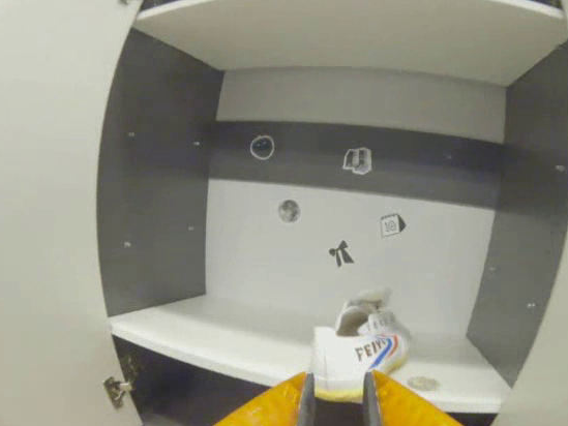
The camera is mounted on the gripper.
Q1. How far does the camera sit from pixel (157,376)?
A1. Approximately 440 millimetres

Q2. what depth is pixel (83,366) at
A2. Approximately 303 millimetres

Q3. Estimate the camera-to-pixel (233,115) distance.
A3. Approximately 579 millimetres

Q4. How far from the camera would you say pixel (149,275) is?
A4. Approximately 456 millimetres

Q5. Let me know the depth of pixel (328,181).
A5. Approximately 526 millimetres

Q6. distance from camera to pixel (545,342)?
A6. Approximately 174 millimetres

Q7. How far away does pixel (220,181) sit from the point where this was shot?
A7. Approximately 594 millimetres

